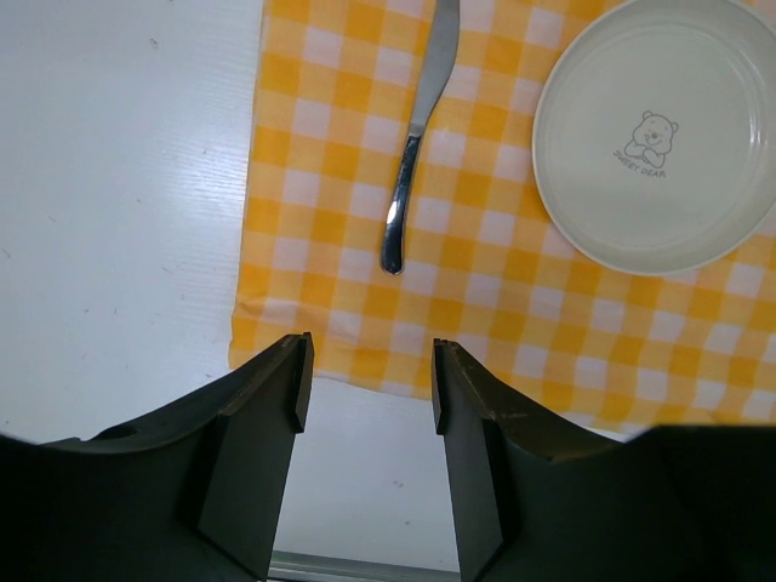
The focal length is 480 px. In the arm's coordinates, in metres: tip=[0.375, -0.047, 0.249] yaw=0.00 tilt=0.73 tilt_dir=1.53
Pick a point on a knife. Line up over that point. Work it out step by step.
Knife: at (443, 39)
Where the gripper would land: (370, 272)
Offset right in the image ≈ 0.052 m
Offset up in the image ≈ 0.172 m
Image right, in the arm's axes = (cos(yaw), sin(yaw)) = (cos(0.00), sin(0.00)) = (1.000, 0.000)
Image up, in the arm's axes = (-sin(yaw), cos(yaw)) = (0.000, 1.000)
Move = offset right · image right + offset up · image up = 0.052 · (1.000, 0.000) + 0.172 · (0.000, 1.000) = (0.052, 0.172) m
New position = tip + move = (0.375, -0.047) + (0.052, 0.172) = (0.427, 0.125) m
Distance to move = √(0.052² + 0.172²) = 0.180 m
Lined up already (within 0.02 m)? 0.180 ≥ 0.02, so no
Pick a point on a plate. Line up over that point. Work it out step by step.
Plate: at (656, 121)
Where the gripper would land: (370, 272)
Offset right in the image ≈ 0.216 m
Offset up in the image ≈ 0.117 m
Image right, in the arm's axes = (cos(yaw), sin(yaw)) = (cos(0.00), sin(0.00)) = (1.000, 0.000)
Image up, in the arm's axes = (-sin(yaw), cos(yaw)) = (0.000, 1.000)
Move = offset right · image right + offset up · image up = 0.216 · (1.000, 0.000) + 0.117 · (0.000, 1.000) = (0.216, 0.117) m
New position = tip + move = (0.375, -0.047) + (0.216, 0.117) = (0.591, 0.070) m
Distance to move = √(0.216² + 0.117²) = 0.246 m
Lined up already (within 0.02 m)? 0.246 ≥ 0.02, so no
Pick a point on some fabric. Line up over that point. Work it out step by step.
Fabric: at (623, 352)
Where the gripper would land: (370, 272)
Offset right in the image ≈ 0.208 m
Offset up in the image ≈ -0.064 m
Image right, in the arm's axes = (cos(yaw), sin(yaw)) = (cos(0.00), sin(0.00)) = (1.000, 0.000)
Image up, in the arm's axes = (-sin(yaw), cos(yaw)) = (0.000, 1.000)
Move = offset right · image right + offset up · image up = 0.208 · (1.000, 0.000) + (-0.064) · (0.000, 1.000) = (0.208, -0.064) m
New position = tip + move = (0.375, -0.047) + (0.208, -0.064) = (0.583, -0.111) m
Distance to move = √(0.208² + (-0.064)²) = 0.218 m
Lined up already (within 0.02 m)? 0.218 ≥ 0.02, so no
